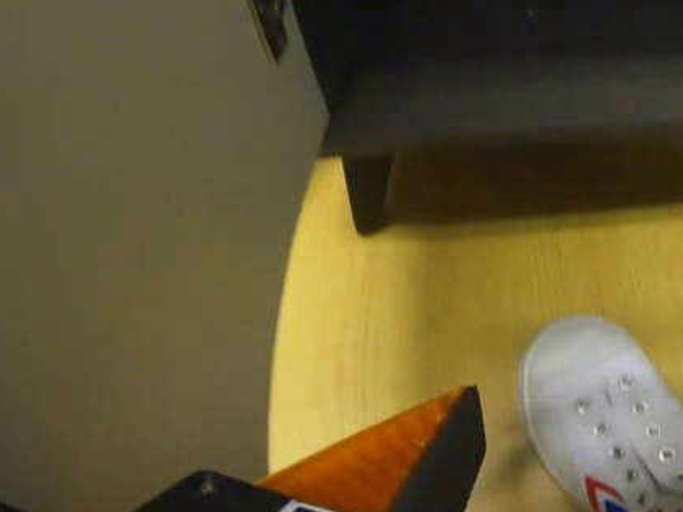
the surface at (x=347, y=460) depth (from camera) - 120 millimetres
the surface at (x=325, y=290) ↔ the surface at (x=382, y=268) distance - 46 millimetres
farthest of the surface at (x=448, y=91) and the surface at (x=326, y=294) - The surface at (x=326, y=294)
the surface at (x=651, y=295) depth value - 287 millimetres
deeper object, the surface at (x=664, y=269) vs the surface at (x=382, y=268) - The surface at (x=382, y=268)
the surface at (x=448, y=91) distance from the surface at (x=664, y=269) - 194 millimetres
